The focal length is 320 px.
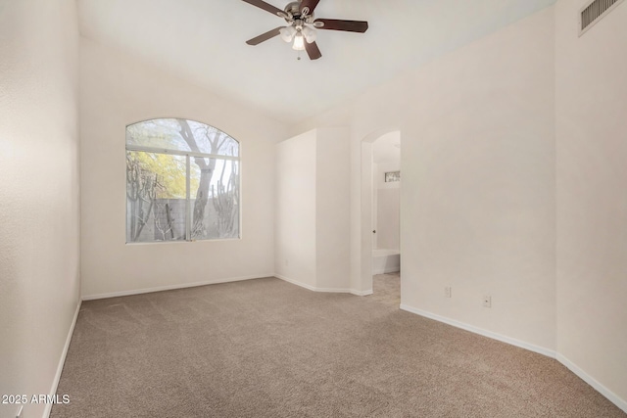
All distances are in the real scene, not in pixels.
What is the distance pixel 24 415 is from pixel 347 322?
2.67 meters

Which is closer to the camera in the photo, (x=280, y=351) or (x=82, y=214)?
(x=280, y=351)

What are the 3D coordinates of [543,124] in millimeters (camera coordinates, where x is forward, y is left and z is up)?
(2734, -1974, 724)

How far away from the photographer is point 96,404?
203cm

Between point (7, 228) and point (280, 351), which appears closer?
point (7, 228)

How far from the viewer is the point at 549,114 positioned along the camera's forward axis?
2697 mm

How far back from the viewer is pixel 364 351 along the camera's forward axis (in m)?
2.76

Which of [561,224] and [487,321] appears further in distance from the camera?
[487,321]

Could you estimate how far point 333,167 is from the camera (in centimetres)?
484

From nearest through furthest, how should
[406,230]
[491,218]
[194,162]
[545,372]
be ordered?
[545,372] → [491,218] → [406,230] → [194,162]

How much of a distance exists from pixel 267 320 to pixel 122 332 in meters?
1.47

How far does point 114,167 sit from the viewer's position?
15.3 feet

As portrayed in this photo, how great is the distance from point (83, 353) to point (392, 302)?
3.39m

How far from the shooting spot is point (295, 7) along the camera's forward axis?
2.71m

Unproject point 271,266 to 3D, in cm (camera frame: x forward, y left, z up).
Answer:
(604, 79, -110)

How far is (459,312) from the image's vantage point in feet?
11.0

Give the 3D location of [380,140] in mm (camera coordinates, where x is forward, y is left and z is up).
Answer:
(6305, -1330, 1359)

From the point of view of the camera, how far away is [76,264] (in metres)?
3.85

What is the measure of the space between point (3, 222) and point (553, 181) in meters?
3.54

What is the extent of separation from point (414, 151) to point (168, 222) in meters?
3.90

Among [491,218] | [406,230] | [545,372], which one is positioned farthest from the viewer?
[406,230]

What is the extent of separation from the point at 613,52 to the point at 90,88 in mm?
5679

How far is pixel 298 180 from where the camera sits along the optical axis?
5320 mm
